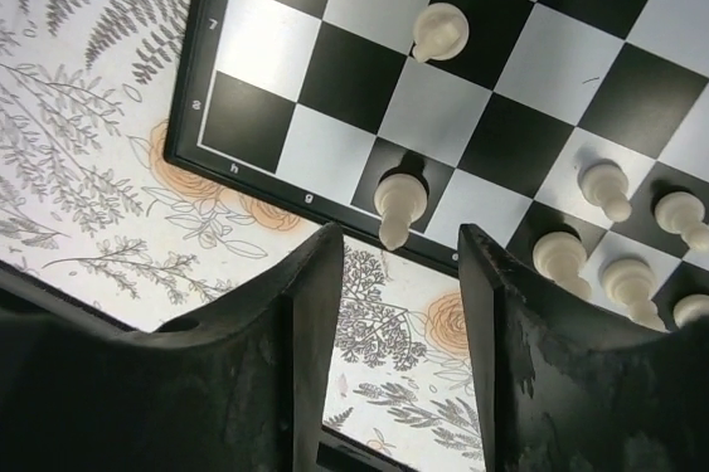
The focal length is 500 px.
<question>In the picture, if the cream-white pawn at pixel x=441, y=30 slid a little to the left, would the sideways gap between the cream-white pawn at pixel x=441, y=30 and the white pawn at pixel x=679, y=210 widen?</question>
<answer>yes</answer>
<question>If the white pawn at pixel x=679, y=210 were pushed sideways until it fit snugly against the cream-white pawn at pixel x=441, y=30, which way would it travel in the photo, right or left?</question>
<answer>left</answer>
